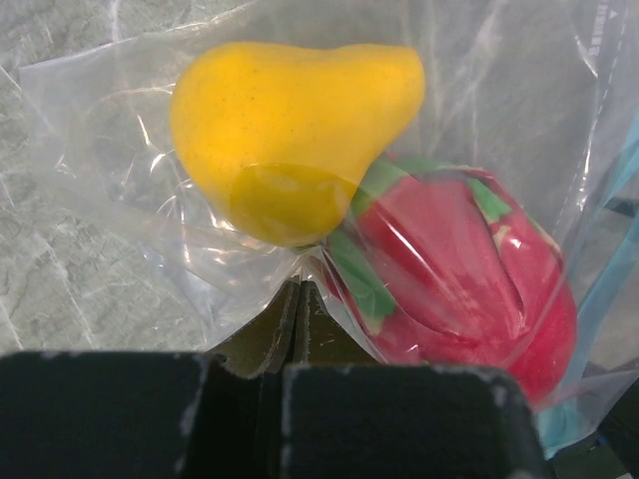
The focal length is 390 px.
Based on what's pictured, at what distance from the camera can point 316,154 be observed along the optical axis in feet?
0.413

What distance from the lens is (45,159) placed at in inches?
7.11

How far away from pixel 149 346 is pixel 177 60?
0.517 ft

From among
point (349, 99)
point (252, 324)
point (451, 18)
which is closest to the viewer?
point (252, 324)

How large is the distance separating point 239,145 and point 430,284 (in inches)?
3.56

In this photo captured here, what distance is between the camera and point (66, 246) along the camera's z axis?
19.9cm

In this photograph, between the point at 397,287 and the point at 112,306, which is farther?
the point at 112,306

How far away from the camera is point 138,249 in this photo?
204 millimetres

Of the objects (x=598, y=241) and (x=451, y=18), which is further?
(x=598, y=241)

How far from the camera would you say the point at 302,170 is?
0.414 feet

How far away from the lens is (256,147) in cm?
12.0

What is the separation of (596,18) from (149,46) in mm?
212

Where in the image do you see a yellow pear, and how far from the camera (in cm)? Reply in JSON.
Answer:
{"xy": [290, 130], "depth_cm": 12.1}

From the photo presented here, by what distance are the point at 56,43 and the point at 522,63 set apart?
215 millimetres

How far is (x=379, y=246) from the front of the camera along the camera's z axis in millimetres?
154

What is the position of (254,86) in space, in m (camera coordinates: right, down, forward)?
(-0.020, -0.049, 0.122)

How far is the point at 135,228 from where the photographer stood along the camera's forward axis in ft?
0.655

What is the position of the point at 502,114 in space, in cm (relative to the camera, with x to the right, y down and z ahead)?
(9.6, -6.7, 20.2)
